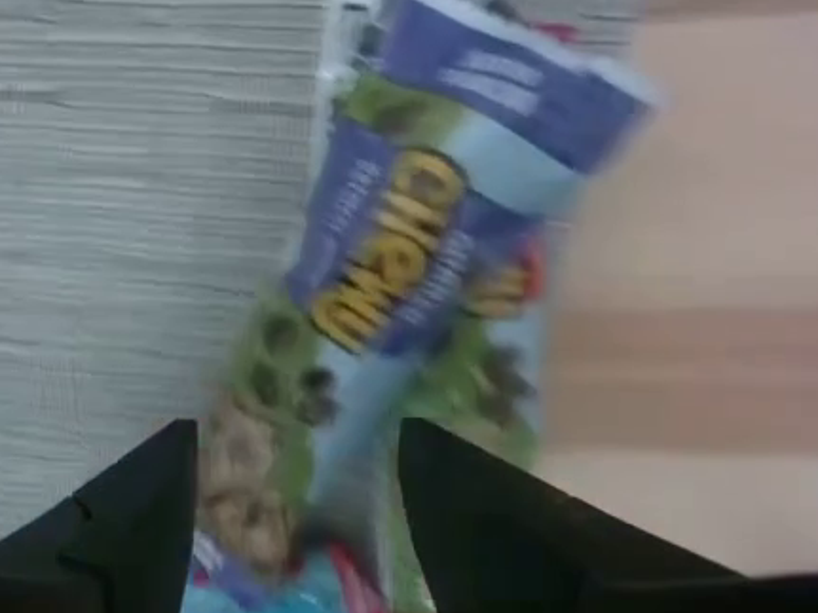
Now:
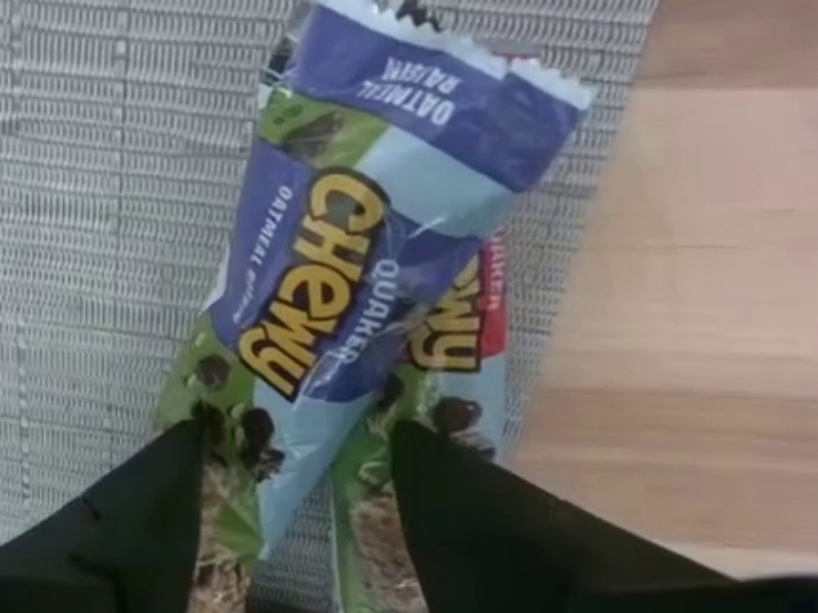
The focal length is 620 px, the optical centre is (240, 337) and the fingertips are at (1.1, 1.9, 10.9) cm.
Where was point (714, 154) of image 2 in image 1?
[716, 85]
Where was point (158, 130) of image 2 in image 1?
[202, 90]
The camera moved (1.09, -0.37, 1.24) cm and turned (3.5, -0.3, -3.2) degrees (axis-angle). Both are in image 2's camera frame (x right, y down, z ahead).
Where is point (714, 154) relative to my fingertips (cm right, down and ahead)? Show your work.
Match in image 1: (716, 85)
Lens distortion: small
With the camera's turn undone = (716, 85) rotated by (-3.5, 0.3, 3.2) degrees = (723, 153)
Shift in x = 723 - 714 = 9 px, too small to triangulate
Depth by eye ≈ 11.4 cm
Right of the camera = (x - centre x) * depth / focal length = (714 - 240) * 11.4 / 620 = 8.7 cm
Down from the camera = (y - centre y) * depth / focal length = (154 - 337) * 11.4 / 620 = -3.4 cm
From the fingertips = (right, down, depth) - fingertips = (8.7, -3.4, 11.4) - (1.1, 1.9, 10.9) = (7.6, -5.3, 0.5) cm
Between the fingers? no
